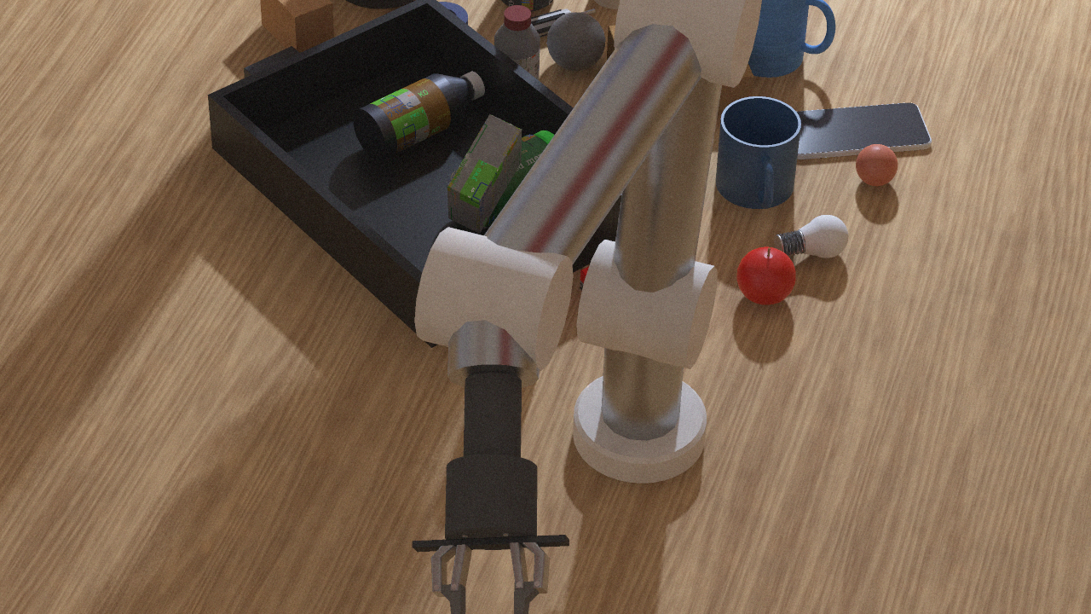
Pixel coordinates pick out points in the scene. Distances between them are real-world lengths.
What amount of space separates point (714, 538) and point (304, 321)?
50.1 centimetres

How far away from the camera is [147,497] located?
2.521 metres

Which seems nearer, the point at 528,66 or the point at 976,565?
the point at 976,565

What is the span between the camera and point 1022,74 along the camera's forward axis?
3030 millimetres

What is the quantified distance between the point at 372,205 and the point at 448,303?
0.658 meters

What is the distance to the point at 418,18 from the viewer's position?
2.985 meters

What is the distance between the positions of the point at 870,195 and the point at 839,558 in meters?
0.530

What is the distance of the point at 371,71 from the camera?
9.789ft

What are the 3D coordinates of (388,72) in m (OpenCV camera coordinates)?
(-0.179, -0.268, 3.003)

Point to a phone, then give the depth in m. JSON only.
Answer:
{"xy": [861, 130], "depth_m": 2.937}

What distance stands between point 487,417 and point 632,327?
294 mm

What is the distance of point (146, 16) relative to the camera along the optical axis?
3075mm

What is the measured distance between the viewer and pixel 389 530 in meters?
2.497

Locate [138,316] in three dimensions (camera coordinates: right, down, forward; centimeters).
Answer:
(-41.8, 1.0, 270.4)

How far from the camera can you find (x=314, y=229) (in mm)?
2781

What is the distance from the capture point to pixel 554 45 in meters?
2.981

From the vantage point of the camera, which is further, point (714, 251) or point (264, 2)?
point (264, 2)

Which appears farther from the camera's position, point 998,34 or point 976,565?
point 998,34
